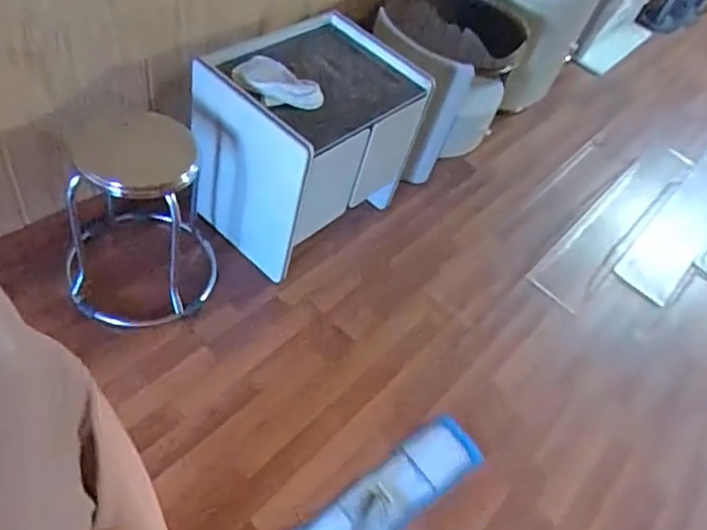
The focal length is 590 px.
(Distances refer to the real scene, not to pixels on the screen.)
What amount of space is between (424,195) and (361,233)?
27.1 cm

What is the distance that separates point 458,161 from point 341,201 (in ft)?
1.933

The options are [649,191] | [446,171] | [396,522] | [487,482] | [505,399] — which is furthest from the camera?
[649,191]

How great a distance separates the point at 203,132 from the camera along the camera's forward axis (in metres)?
1.484

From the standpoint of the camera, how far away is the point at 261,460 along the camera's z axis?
133.0 cm

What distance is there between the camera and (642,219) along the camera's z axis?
2.116 meters

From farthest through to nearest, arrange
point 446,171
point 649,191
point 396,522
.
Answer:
1. point 649,191
2. point 446,171
3. point 396,522

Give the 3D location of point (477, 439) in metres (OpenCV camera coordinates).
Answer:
(0.316, 0.445, 1.503)

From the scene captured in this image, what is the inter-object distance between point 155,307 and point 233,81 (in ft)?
1.921

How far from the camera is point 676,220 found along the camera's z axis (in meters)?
2.141

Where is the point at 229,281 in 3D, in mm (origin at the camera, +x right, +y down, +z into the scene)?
(-332, 43, 1577)

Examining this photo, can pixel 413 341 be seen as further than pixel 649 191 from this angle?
No

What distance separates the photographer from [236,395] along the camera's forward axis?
138.0 cm

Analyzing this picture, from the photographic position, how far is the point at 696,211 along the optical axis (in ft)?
7.148

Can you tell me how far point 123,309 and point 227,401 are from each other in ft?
1.164

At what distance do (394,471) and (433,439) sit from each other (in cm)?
11.7

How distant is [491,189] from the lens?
2063 mm

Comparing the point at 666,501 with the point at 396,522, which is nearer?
the point at 396,522

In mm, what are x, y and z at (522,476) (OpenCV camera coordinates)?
(418, 525, 1461)

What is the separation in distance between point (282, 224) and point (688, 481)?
1.227m

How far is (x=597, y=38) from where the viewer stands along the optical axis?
2581 millimetres

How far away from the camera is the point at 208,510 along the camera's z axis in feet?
4.165

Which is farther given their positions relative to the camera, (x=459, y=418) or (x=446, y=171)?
(x=446, y=171)
